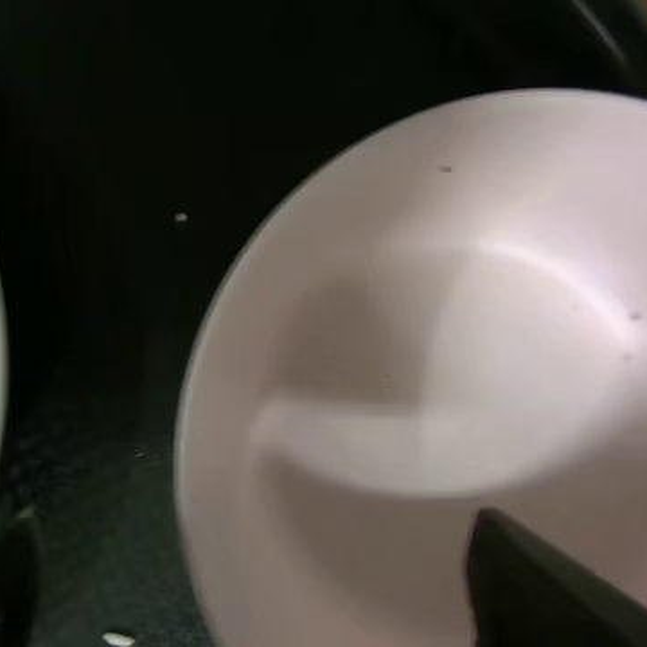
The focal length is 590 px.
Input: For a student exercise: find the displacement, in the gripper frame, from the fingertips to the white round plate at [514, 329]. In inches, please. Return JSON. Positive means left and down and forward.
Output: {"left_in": -2.5, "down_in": -0.5, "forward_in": 2.1}
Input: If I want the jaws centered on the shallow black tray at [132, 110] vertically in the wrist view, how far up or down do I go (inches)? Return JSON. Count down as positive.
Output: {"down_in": -2.3}
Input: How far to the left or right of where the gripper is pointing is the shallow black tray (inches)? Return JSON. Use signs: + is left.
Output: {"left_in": 1.1}
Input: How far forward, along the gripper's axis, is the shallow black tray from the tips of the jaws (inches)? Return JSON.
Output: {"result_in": 3.3}
